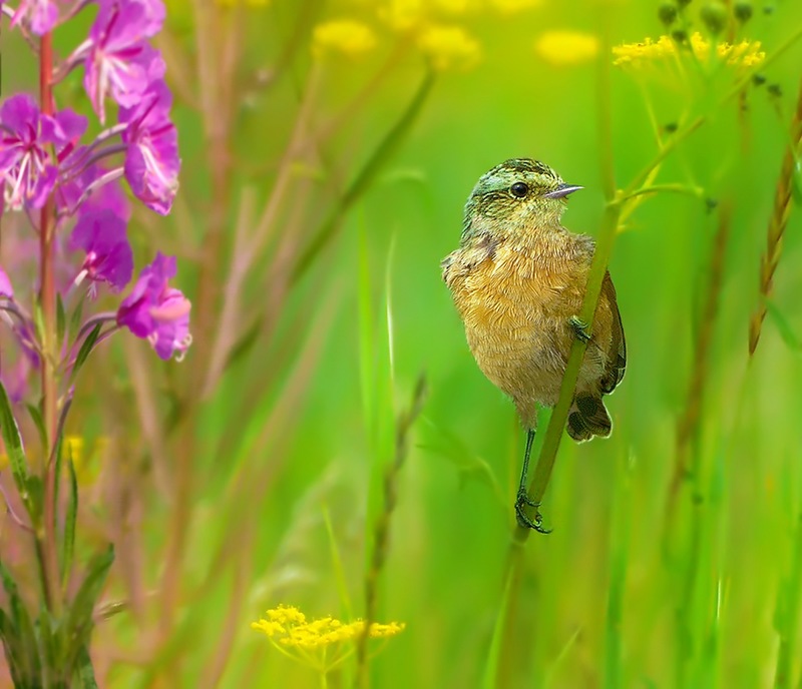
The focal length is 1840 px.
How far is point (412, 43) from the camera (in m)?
0.739
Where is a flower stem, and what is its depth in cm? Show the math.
Pixel: (49, 354)
Endpoints: (45, 37), (57, 614)
Size in the image = √((57 − 45)² + (614 − 37)²) = 577 px
Real size ≈ 16.2 cm
Depth = focal length × real size / size in the image = 1840 × 16.2 / 577 = 51.7 cm
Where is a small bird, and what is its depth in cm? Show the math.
Pixel: (534, 302)
Endpoints: (501, 164), (540, 528)
Size in the image = √((540 − 501)² + (528 − 164)²) = 366 px
Real size ≈ 11.7 cm
Depth = focal length × real size / size in the image = 1840 × 11.7 / 366 = 58.8 cm
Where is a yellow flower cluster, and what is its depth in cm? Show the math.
Pixel: (317, 630)
Endpoints: (251, 626), (399, 632)
Size in the image = √((399 − 251)² + (632 − 626)²) = 148 px
Real size ≈ 4.7 cm
Depth = focal length × real size / size in the image = 1840 × 4.7 / 148 = 58.4 cm
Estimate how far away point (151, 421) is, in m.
0.683
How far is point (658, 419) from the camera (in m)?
0.703
